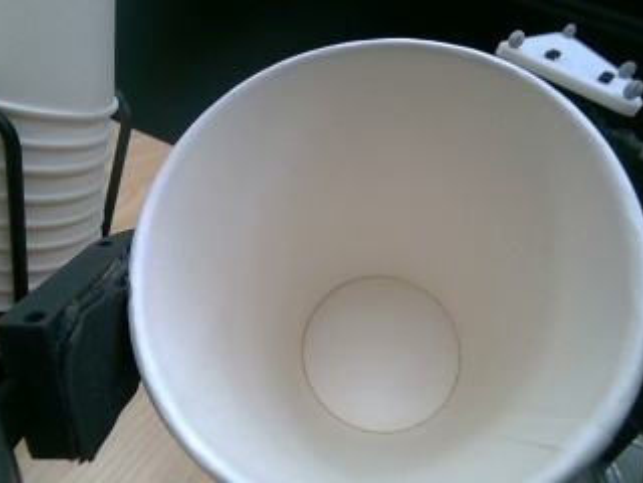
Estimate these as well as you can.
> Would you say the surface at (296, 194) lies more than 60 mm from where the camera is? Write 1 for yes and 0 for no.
1
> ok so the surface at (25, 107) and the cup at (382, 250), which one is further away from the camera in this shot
the surface at (25, 107)
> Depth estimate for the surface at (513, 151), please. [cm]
8.5 cm
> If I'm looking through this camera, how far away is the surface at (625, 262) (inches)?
2.7 in
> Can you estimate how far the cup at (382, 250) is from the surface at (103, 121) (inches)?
6.9 in
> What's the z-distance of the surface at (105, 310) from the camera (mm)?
72 mm
